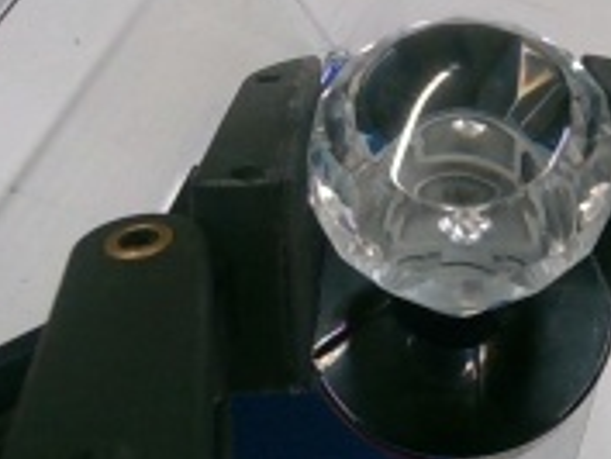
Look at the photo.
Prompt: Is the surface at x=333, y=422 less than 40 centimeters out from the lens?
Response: Yes.

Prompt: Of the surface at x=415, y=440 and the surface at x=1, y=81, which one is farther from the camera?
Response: The surface at x=1, y=81.

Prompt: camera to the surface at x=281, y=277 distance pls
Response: 8.2 centimeters.

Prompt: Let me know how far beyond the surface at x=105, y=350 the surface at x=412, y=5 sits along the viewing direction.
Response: 17.6 centimeters.

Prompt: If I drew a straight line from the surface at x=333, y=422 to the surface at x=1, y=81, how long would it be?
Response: 15.6 centimeters.

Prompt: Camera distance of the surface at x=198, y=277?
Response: 7.3 centimeters.

